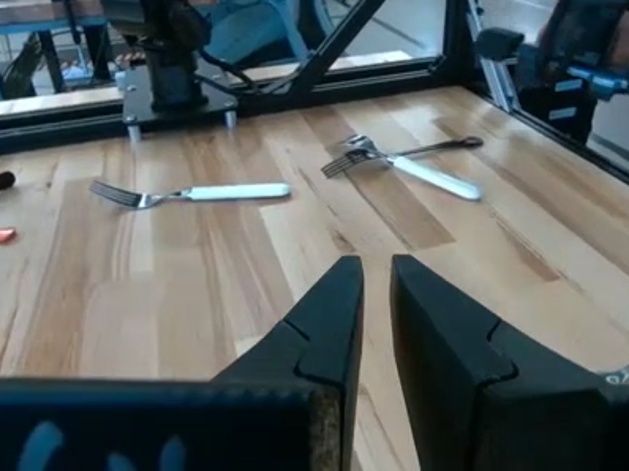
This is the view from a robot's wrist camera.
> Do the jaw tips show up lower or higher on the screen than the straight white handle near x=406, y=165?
Lower
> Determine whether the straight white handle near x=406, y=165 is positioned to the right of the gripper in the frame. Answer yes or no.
Yes
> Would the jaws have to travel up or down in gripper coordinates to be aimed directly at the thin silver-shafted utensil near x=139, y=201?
down
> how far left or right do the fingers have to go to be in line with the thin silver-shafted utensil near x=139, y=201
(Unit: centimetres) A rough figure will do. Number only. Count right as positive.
-18
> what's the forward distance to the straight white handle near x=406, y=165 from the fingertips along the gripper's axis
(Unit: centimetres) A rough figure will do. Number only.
37
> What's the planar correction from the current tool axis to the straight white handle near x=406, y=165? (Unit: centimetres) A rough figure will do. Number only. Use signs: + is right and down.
6, 9
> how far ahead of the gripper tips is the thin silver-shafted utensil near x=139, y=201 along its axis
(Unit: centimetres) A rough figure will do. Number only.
32
